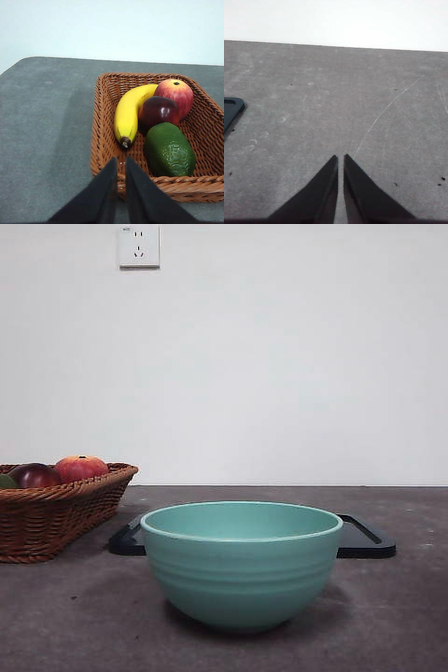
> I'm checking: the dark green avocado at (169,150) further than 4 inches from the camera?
yes
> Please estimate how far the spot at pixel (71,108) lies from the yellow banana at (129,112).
roughly 6.0 inches
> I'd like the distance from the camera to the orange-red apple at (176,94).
roughly 13.5 inches
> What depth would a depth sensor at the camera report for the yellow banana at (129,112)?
roughly 13.0 inches
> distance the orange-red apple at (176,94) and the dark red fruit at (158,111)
roughly 2.3 inches
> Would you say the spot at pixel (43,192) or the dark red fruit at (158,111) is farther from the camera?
the dark red fruit at (158,111)
